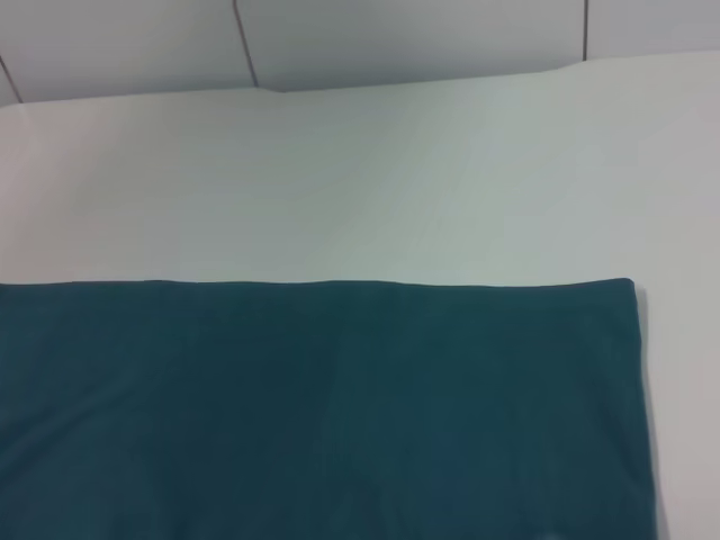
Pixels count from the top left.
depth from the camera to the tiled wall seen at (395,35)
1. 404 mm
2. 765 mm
2. 765 mm
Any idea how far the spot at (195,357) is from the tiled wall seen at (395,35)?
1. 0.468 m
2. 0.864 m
1. 0.468 m
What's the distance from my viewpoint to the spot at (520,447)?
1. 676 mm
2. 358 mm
2. 358 mm
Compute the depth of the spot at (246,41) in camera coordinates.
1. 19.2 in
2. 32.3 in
2. 32.3 in
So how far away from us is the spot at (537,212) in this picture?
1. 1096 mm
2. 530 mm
2. 530 mm
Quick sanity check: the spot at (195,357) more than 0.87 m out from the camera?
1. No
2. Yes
1. No
